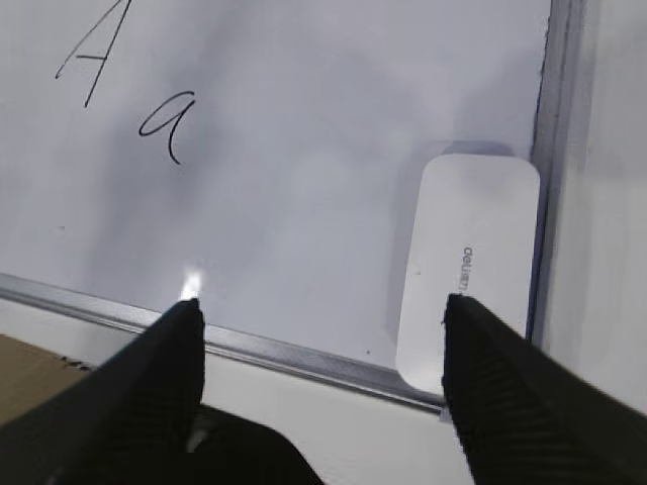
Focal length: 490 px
Query: What's the distance from my viewpoint to pixel [321, 238]? Tell me briefly.
Result: 12.6 inches from the camera.
Query: Distance between pixel [7, 231] and pixel [244, 359] please
Answer in a sentence.
Result: The distance is about 9.5 inches.
Query: I want to know how far pixel [193, 160] is from the camera. Answer in a sentence.
Result: Pixel [193, 160] sits about 14.3 inches away.
Query: How far from the camera would you say pixel [244, 359] is? Tell me briefly.
Result: Approximately 12.3 inches.
Query: Give the depth of pixel [452, 197] relative to the camera. Answer in a sentence.
Result: It's about 10.6 inches away.
